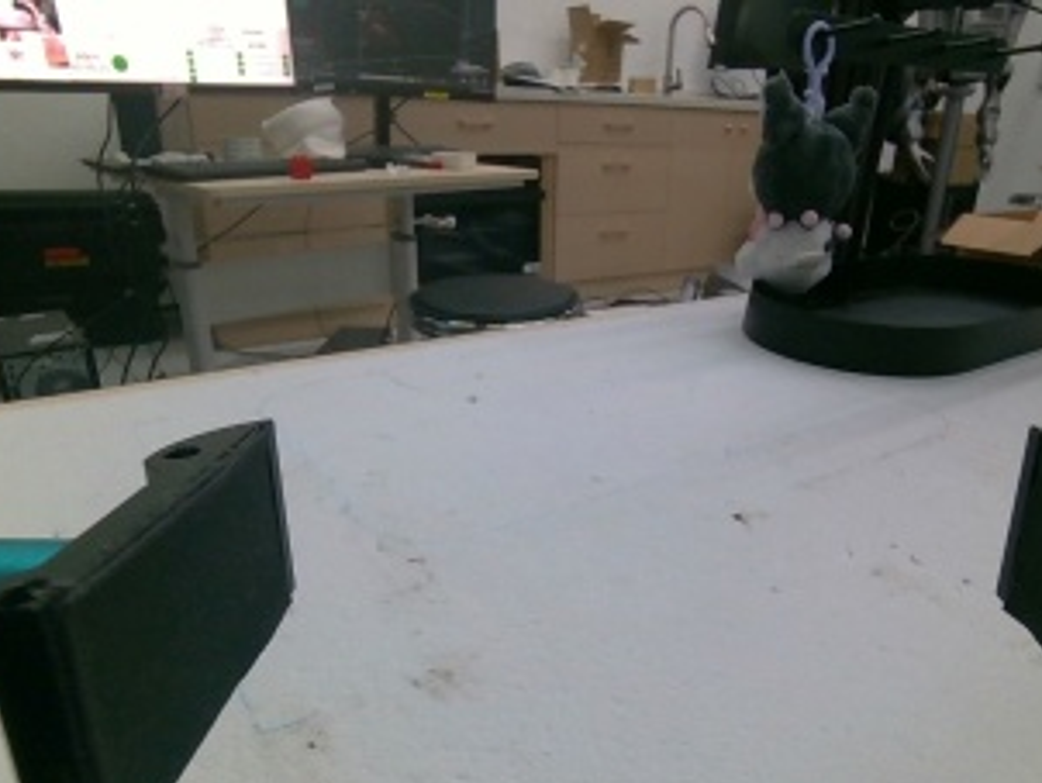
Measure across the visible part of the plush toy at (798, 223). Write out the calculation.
Real span ~ 10.6 cm
Edge pixels: (788, 287), (817, 114)
Span in the image = sqrt((817 - 788)**2 + (287 - 114)**2) = 175 px
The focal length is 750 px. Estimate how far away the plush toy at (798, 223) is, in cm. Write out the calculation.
Depth = focal length * real span / span in the image = 750 * 10.6 / 175 = 45.4 cm
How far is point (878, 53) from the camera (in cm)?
48.1
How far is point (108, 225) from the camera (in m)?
2.22
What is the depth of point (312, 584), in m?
0.23
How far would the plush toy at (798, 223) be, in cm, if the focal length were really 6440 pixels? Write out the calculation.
Depth = focal length * real span / span in the image = 6440 * 10.6 / 175 = 390.1 cm
